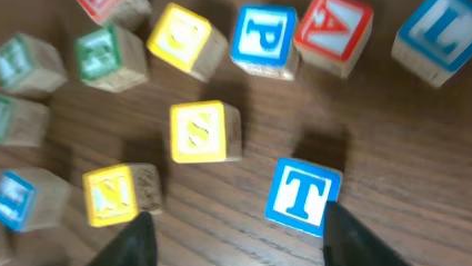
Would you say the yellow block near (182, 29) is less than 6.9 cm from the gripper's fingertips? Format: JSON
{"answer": false}
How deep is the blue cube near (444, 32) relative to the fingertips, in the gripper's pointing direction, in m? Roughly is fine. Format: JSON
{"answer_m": 0.09}
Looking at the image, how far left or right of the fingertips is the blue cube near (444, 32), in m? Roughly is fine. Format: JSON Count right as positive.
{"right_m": 0.09}
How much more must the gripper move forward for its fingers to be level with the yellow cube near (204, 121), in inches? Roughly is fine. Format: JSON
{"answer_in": 4}
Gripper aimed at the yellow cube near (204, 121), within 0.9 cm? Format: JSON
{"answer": false}
